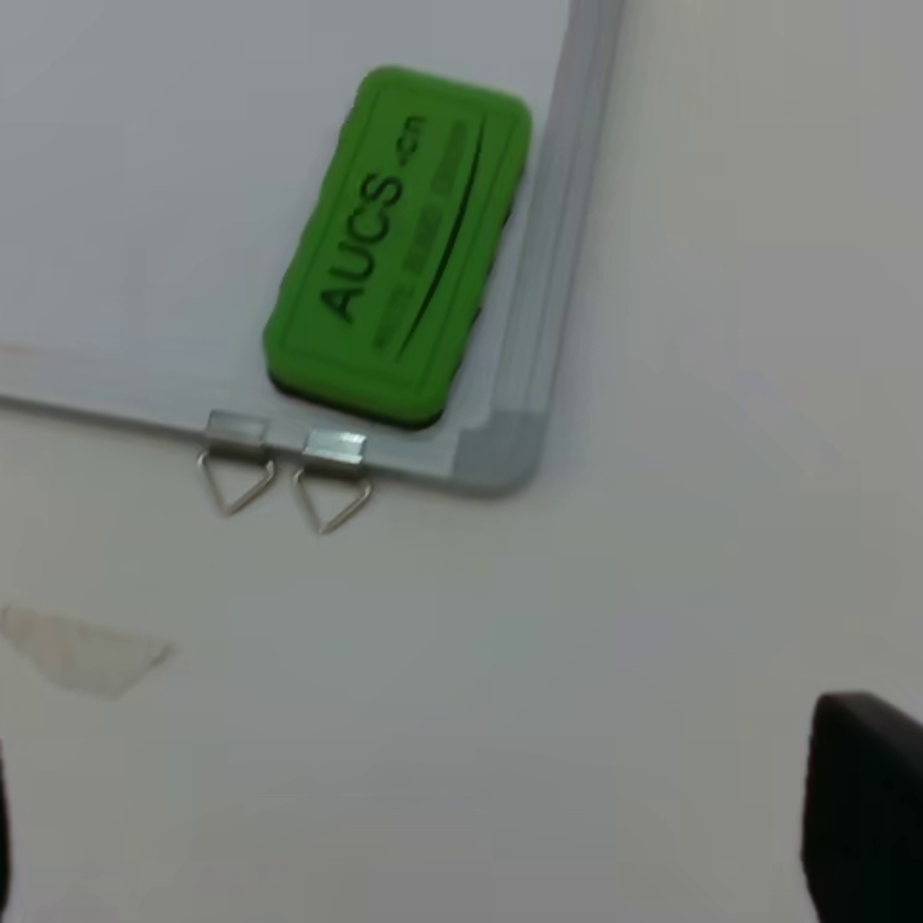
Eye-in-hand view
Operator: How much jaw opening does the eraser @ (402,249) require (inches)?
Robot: 2.3
